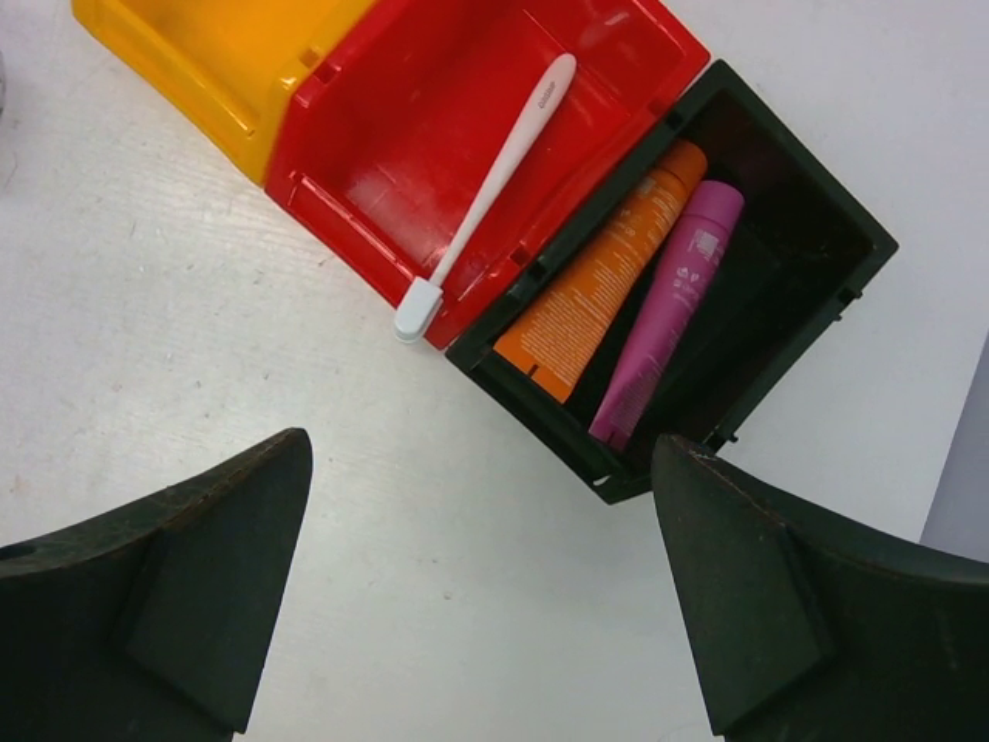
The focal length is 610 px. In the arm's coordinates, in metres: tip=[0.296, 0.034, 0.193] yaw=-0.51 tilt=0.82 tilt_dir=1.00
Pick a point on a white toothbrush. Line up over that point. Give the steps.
White toothbrush: at (421, 305)
Going straight down, the gripper lands at: (461, 384)
Gap right in the picture ~ -0.020 m
Gap up in the picture ~ 0.042 m
Picture right, in the arm's axes = (cos(yaw), sin(yaw)) = (cos(-0.51), sin(-0.51)) = (0.873, -0.488)
Picture up, in the arm's axes = (-sin(yaw), cos(yaw)) = (0.488, 0.873)
Move = gap right * picture right + gap up * picture up = -0.020 * (0.873, -0.488) + 0.042 * (0.488, 0.873) = (0.003, 0.046) m
Target = tip + move = (0.296, 0.034) + (0.003, 0.046) = (0.299, 0.080) m
Length of the move = sqrt(0.003**2 + 0.046**2) = 0.046 m
Lined up already (within 0.02 m)? 0.046 >= 0.02, so no
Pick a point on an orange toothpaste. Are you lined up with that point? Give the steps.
Orange toothpaste: at (553, 339)
Going straight down, the gripper lands at: (461, 384)
Gap right in the picture ~ 0.045 m
Gap up in the picture ~ 0.026 m
Picture right, in the arm's axes = (cos(yaw), sin(yaw)) = (cos(-0.51), sin(-0.51)) = (0.873, -0.488)
Picture up, in the arm's axes = (-sin(yaw), cos(yaw)) = (0.488, 0.873)
Move = gap right * picture right + gap up * picture up = 0.045 * (0.873, -0.488) + 0.026 * (0.488, 0.873) = (0.052, 0.001) m
Target = tip + move = (0.296, 0.034) + (0.052, 0.001) = (0.348, 0.035) m
Length of the move = sqrt(0.052**2 + 0.001**2) = 0.052 m
Lined up (within 0.02 m)? 0.052 >= 0.02, so no
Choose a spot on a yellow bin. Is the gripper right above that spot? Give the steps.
Yellow bin: at (227, 61)
Going straight down, the gripper lands at: (461, 384)
Gap right in the picture ~ -0.124 m
Gap up in the picture ~ 0.173 m
Picture right, in the arm's axes = (cos(yaw), sin(yaw)) = (cos(-0.51), sin(-0.51)) = (0.873, -0.488)
Picture up, in the arm's axes = (-sin(yaw), cos(yaw)) = (0.488, 0.873)
Move = gap right * picture right + gap up * picture up = -0.124 * (0.873, -0.488) + 0.173 * (0.488, 0.873) = (-0.024, 0.212) m
Target = tip + move = (0.296, 0.034) + (-0.024, 0.212) = (0.272, 0.246) m
Length of the move = sqrt((-0.024)**2 + 0.212**2) = 0.213 m
Lined up (within 0.02 m)? 0.213 >= 0.02, so no
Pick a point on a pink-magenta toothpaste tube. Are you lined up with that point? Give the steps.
Pink-magenta toothpaste tube: at (702, 232)
Going straight down, the gripper lands at: (461, 384)
Gap right in the picture ~ 0.123 m
Gap up in the picture ~ 0.081 m
Picture right, in the arm's axes = (cos(yaw), sin(yaw)) = (cos(-0.51), sin(-0.51)) = (0.873, -0.488)
Picture up, in the arm's axes = (-sin(yaw), cos(yaw)) = (0.488, 0.873)
Move = gap right * picture right + gap up * picture up = 0.123 * (0.873, -0.488) + 0.081 * (0.488, 0.873) = (0.147, 0.011) m
Target = tip + move = (0.296, 0.034) + (0.147, 0.011) = (0.443, 0.045) m
Length of the move = sqrt(0.147**2 + 0.011**2) = 0.147 m
Lined up (within 0.02 m)? 0.147 >= 0.02, so no
